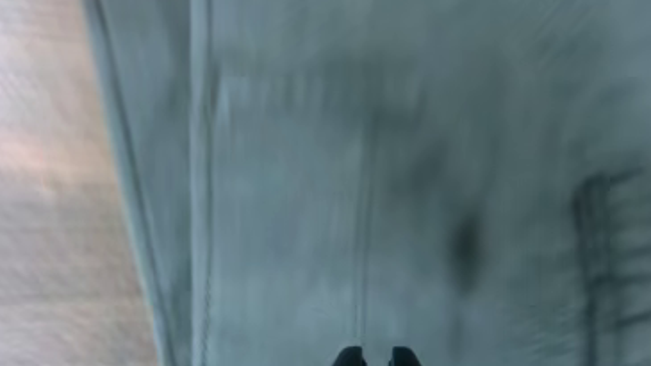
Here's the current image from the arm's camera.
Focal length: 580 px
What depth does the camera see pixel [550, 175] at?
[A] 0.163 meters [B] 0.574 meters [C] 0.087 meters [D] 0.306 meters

[A]

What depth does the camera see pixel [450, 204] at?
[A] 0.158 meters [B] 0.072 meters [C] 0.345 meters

[A]

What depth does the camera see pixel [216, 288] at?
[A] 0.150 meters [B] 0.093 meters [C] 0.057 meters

[A]

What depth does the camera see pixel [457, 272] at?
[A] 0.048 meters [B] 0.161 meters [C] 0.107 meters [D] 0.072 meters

[B]

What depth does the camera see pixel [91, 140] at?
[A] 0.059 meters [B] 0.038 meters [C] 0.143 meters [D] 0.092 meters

[C]

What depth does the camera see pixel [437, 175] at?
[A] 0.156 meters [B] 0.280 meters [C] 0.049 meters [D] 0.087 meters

[A]

